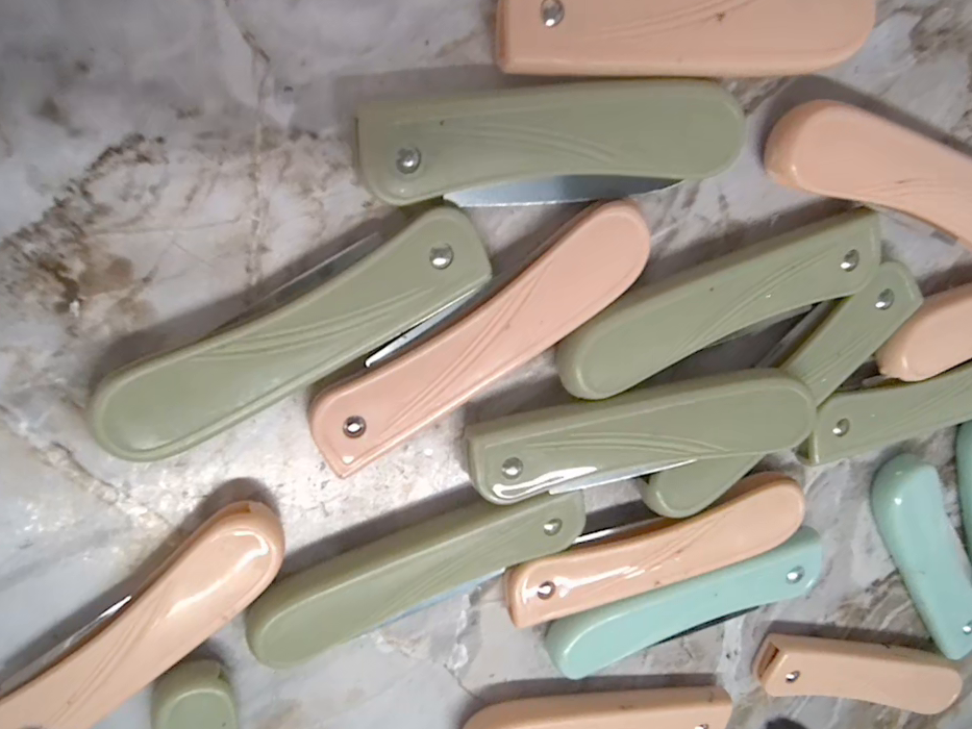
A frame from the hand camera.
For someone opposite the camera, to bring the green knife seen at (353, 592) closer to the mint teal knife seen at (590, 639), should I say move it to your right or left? left
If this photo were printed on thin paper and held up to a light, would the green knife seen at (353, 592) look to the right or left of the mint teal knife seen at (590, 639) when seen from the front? left
